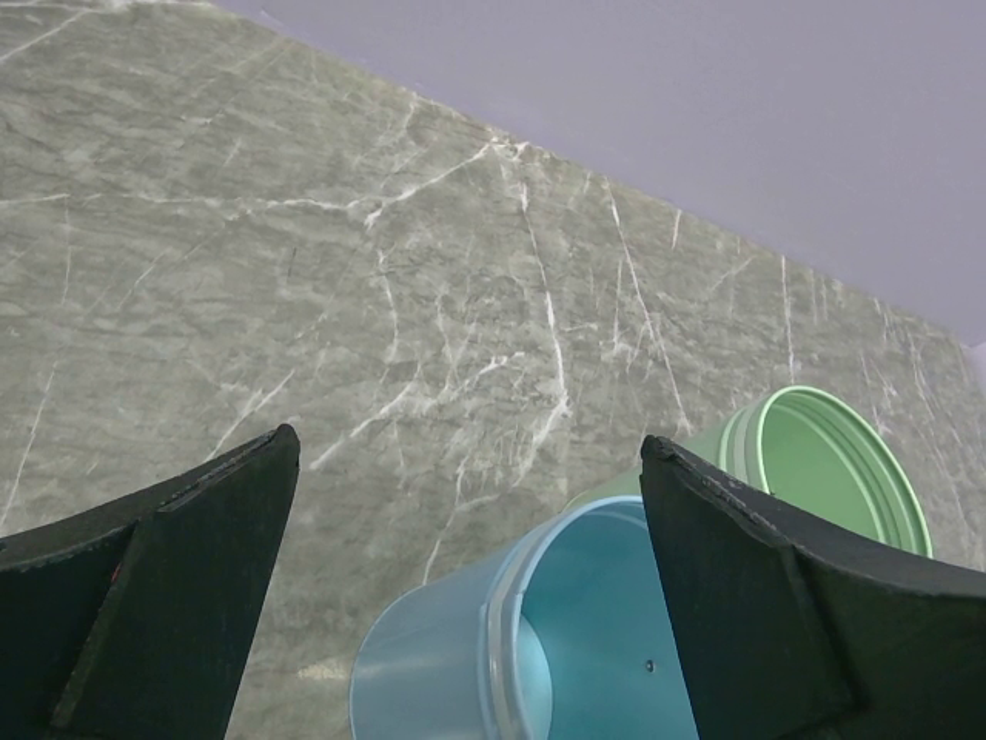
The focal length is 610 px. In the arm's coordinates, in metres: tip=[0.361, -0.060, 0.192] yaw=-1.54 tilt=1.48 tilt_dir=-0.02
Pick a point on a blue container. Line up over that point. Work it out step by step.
Blue container: at (543, 640)
Where the gripper would land: (302, 597)
Error right in the image ≈ 0.123 m
Error up in the image ≈ -0.010 m
Image right, in the arm's axes = (cos(yaw), sin(yaw)) = (cos(-1.54), sin(-1.54)) = (0.031, -1.000)
Image up, in the arm's axes = (-sin(yaw), cos(yaw)) = (1.000, 0.031)
Move = error right × image right + error up × image up = 0.123 × (0.031, -1.000) + (-0.010) × (1.000, 0.031) = (-0.006, -0.123) m
Target = tip + move = (0.361, -0.060) + (-0.006, -0.123) = (0.355, -0.183) m
Distance to move = √((-0.006)² + (-0.123)²) = 0.123 m
Lined up already (within 0.02 m)? 0.123 ≥ 0.02, so no
